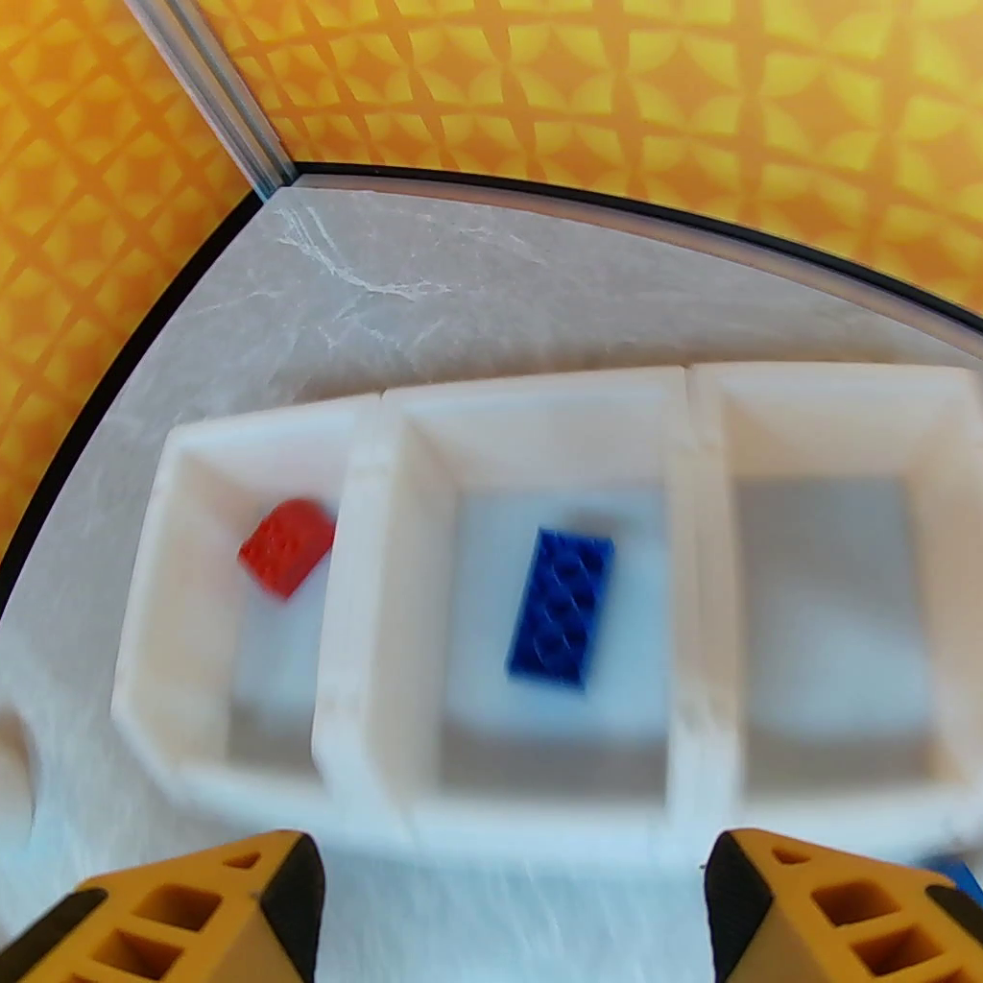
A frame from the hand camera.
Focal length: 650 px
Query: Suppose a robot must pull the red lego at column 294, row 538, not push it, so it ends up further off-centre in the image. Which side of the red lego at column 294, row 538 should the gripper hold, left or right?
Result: Left.
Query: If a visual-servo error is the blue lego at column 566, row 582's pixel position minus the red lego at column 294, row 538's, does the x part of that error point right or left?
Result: Right.
